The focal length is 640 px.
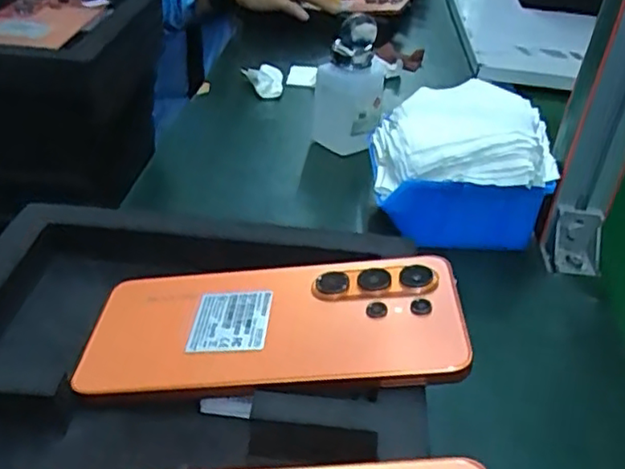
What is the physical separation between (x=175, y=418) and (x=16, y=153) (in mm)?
321

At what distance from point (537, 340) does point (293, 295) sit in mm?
215

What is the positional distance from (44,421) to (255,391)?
0.09 metres

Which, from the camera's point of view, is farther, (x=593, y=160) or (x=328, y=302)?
(x=593, y=160)

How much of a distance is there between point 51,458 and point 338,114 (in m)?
0.44

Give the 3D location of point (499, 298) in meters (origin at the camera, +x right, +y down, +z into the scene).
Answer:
(0.139, 0.048, 0.477)

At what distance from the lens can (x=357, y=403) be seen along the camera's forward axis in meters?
0.26

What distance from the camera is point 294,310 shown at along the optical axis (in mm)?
297

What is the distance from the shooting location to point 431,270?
303 mm

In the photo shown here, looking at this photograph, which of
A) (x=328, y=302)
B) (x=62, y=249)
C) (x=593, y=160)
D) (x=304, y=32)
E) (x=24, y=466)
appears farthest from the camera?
(x=304, y=32)

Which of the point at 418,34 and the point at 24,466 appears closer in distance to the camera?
the point at 24,466

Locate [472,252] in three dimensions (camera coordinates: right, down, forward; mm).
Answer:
(129, 15, 515)

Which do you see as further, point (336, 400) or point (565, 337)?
point (565, 337)

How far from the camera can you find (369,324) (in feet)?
0.92

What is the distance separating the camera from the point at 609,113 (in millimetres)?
443

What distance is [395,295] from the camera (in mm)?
294

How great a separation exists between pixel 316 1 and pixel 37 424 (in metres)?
0.88

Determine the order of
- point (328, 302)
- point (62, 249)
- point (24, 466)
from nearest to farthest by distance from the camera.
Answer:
point (24, 466) → point (328, 302) → point (62, 249)

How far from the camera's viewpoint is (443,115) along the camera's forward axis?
1.636 feet

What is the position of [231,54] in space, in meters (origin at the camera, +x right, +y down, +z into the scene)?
(-0.129, -0.288, 1.020)

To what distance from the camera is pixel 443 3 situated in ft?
3.81

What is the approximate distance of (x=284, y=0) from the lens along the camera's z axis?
0.97m

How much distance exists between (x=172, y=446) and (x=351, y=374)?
8.2 centimetres
